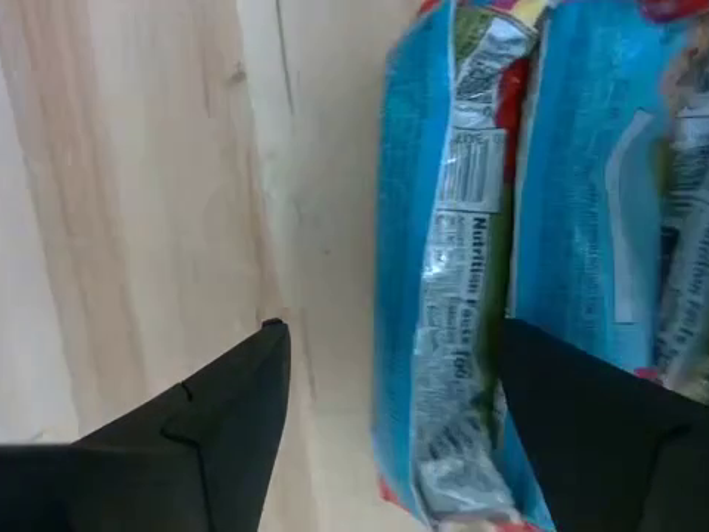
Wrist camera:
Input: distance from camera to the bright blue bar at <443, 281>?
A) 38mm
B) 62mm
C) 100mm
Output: C)
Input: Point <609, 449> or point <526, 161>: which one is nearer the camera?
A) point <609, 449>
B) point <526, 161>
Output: A)
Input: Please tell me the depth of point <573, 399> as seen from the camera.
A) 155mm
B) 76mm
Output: B)
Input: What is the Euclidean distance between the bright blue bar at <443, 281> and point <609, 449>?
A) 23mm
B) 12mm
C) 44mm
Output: C)
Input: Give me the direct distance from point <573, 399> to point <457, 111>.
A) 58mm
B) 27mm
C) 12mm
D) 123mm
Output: A)
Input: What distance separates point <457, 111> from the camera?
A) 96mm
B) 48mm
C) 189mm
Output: A)
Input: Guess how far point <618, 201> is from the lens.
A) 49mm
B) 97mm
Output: B)
